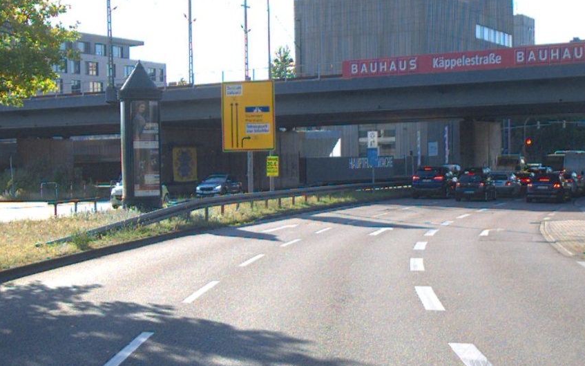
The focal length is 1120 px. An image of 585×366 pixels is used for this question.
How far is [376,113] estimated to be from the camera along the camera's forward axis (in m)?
73.2

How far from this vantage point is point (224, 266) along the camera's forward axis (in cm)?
2068

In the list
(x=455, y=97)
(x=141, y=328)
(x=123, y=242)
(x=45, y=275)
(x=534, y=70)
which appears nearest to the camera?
(x=141, y=328)

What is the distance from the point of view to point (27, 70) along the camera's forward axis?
20.5 metres

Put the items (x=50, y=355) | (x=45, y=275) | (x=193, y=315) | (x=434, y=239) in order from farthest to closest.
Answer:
1. (x=434, y=239)
2. (x=45, y=275)
3. (x=193, y=315)
4. (x=50, y=355)

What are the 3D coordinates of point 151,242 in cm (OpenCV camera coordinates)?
(-345, 139, 2717)

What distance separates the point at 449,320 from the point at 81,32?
11784mm

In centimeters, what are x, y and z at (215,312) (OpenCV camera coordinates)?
(-96, 153, 1389)

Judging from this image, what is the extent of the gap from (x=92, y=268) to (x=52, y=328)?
8.30 m

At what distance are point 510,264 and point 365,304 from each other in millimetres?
7367

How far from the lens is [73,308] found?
1377cm

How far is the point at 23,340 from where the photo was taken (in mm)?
11065

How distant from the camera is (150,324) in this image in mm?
12427

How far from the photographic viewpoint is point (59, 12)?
909 inches

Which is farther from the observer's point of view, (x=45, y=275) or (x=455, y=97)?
(x=455, y=97)

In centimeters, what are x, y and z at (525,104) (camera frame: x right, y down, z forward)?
(1345, -427, 6484)

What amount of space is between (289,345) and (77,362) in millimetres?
2225

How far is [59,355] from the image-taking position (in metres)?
10.2

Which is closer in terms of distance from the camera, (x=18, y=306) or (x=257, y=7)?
(x=18, y=306)

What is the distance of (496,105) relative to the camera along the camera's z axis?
64383mm

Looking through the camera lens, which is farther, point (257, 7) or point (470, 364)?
point (257, 7)

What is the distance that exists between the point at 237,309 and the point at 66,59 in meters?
8.52

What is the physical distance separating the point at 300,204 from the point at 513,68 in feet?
61.6
